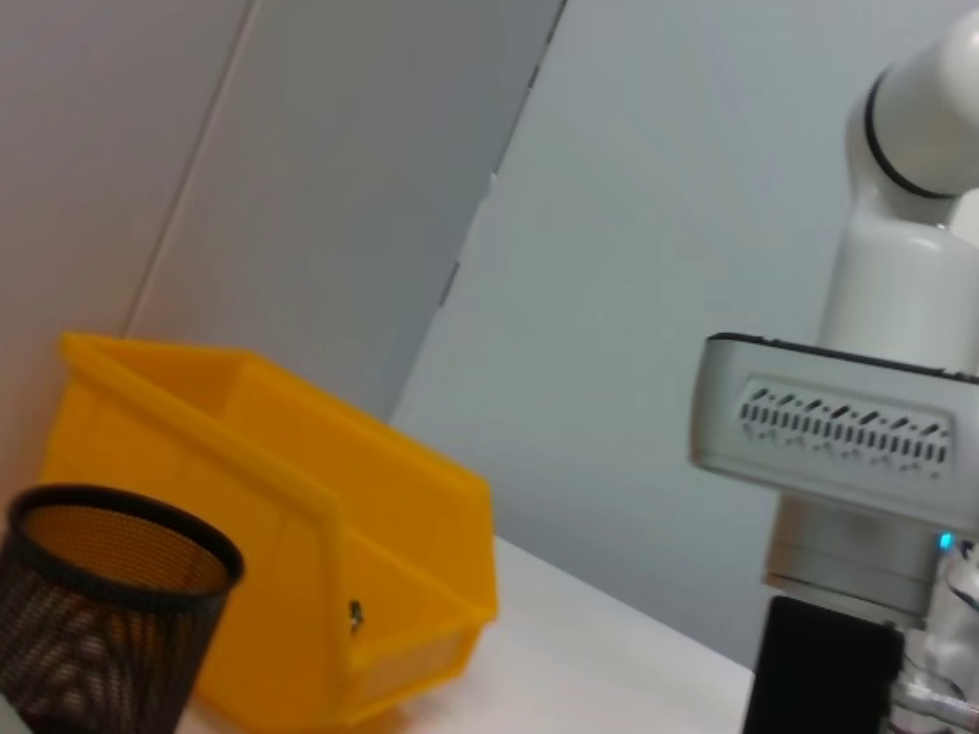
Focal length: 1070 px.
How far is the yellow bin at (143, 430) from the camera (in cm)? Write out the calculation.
Real size ~ 23.6 cm
Opposite edges: (53, 435), (466, 659)
Size in the image = sqrt((466 - 53)**2 + (659 - 435)**2) = 470 px
Distance = focal length * real size / size in the image = 1070 * 23.6 / 470 = 53.7 cm
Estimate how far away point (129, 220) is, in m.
0.560
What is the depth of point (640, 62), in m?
0.949
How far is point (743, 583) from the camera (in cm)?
98.1
